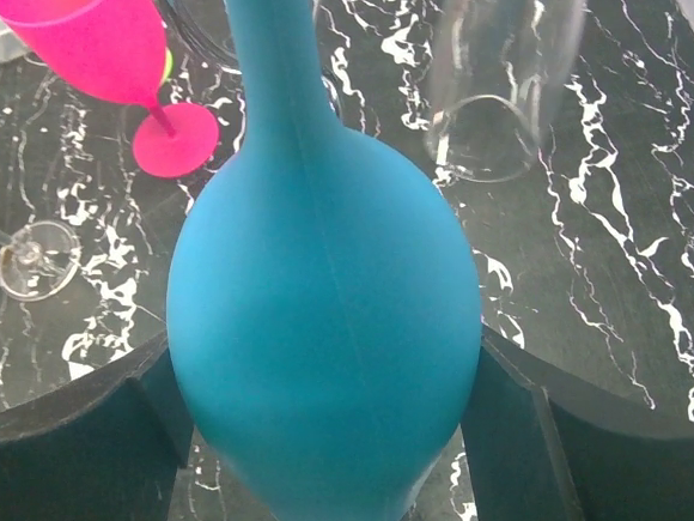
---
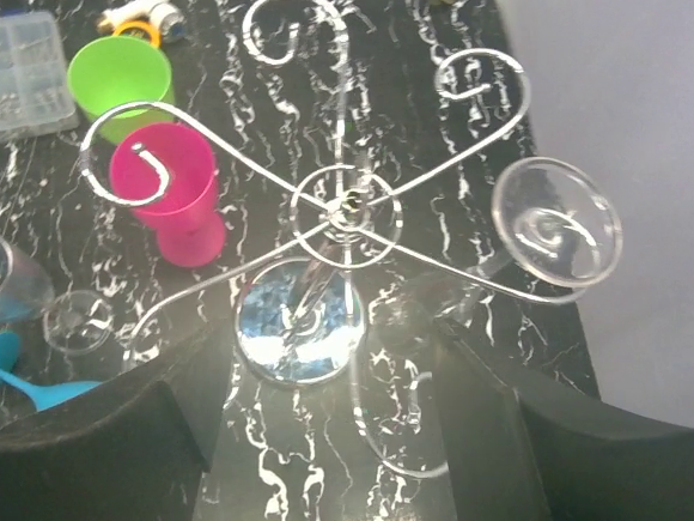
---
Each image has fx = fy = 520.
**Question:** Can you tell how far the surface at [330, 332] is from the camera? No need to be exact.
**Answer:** 55 centimeters

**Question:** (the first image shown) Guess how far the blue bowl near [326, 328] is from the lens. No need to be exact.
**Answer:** 8 centimeters

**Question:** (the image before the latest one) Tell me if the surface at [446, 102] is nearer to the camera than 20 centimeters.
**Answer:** no

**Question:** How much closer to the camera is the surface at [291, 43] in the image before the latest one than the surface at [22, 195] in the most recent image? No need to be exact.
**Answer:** 50 centimeters

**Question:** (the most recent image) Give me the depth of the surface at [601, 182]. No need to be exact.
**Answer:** 57 centimeters

